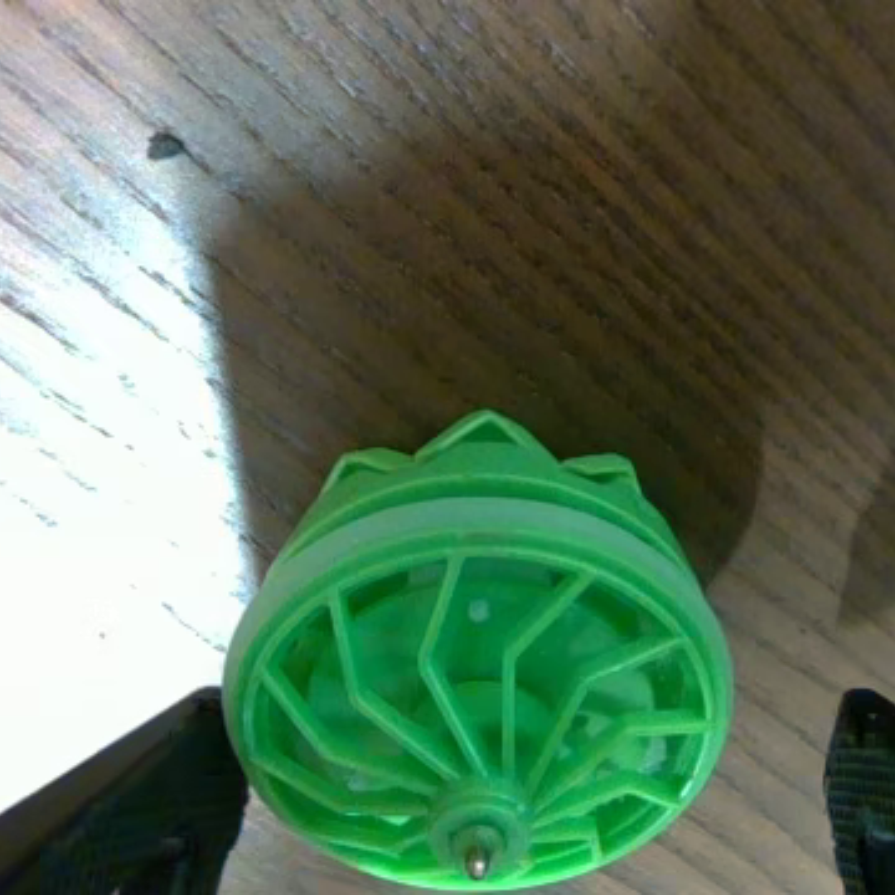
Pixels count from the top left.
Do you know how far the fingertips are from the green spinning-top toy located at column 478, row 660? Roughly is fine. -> 2 centimeters
